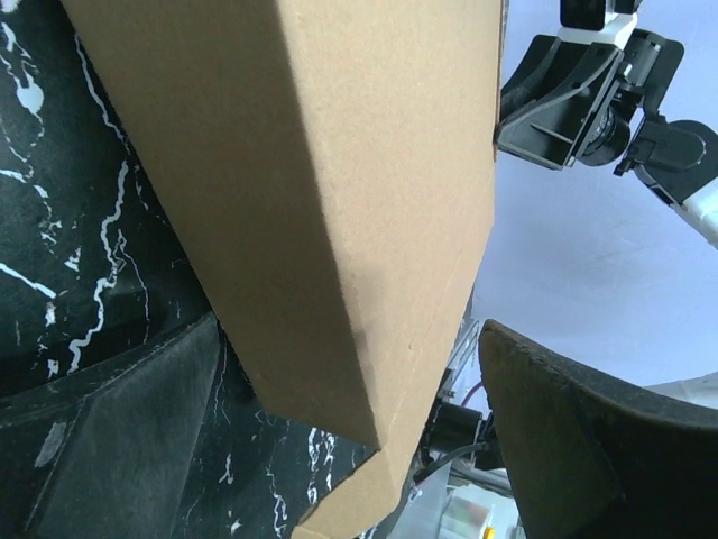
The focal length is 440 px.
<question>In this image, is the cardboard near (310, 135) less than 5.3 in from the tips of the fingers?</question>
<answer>yep</answer>
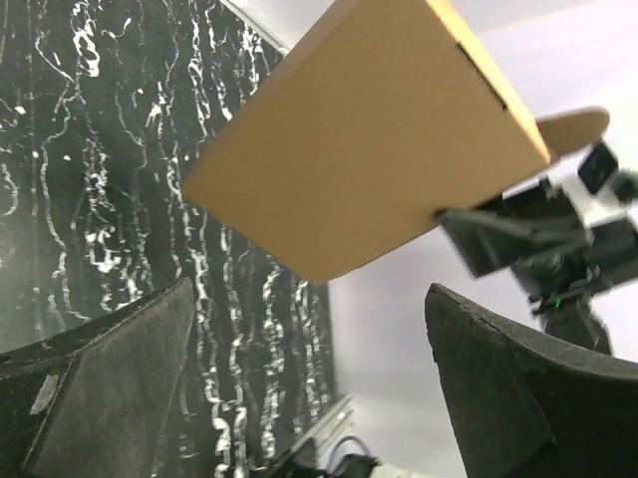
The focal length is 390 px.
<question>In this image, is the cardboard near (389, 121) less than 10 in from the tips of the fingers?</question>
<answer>yep</answer>
